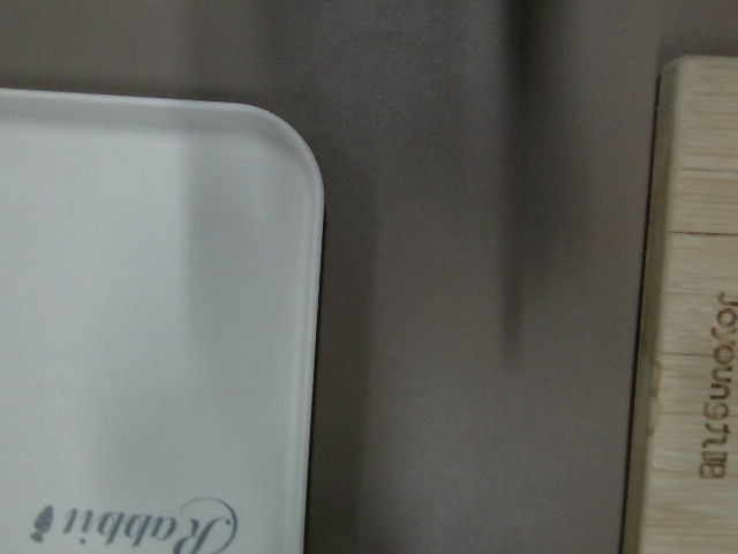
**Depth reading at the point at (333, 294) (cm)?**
21.5 cm.

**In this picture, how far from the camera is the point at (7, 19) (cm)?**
20.9 cm.

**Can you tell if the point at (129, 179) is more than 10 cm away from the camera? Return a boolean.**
True

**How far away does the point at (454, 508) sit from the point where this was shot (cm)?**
22.1 cm.

